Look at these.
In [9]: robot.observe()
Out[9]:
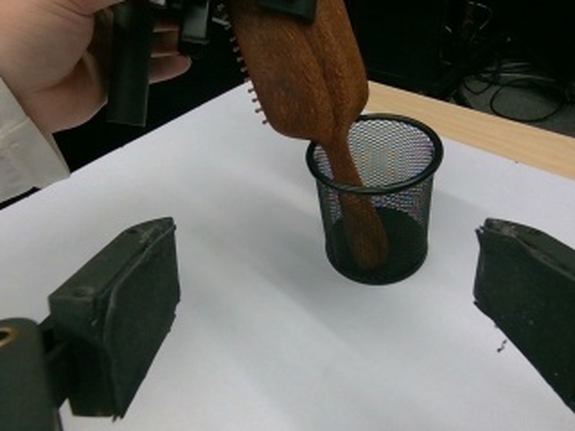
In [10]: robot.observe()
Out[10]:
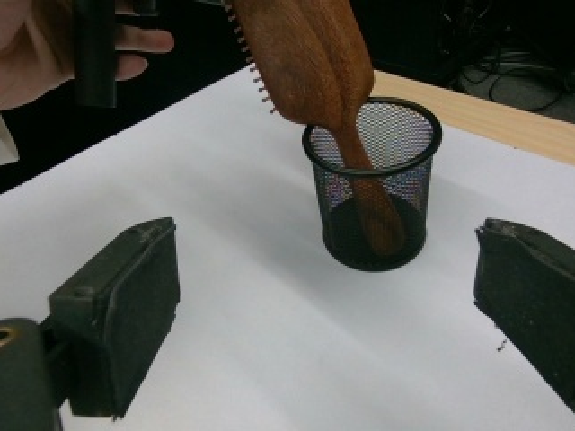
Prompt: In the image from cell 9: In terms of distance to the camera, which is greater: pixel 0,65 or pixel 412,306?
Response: pixel 412,306

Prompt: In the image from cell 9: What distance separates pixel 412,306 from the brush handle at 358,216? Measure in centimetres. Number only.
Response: 8.2

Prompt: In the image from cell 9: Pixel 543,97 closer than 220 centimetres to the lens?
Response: Yes

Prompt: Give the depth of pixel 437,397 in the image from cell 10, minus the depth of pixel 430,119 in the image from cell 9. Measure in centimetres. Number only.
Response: -25.7

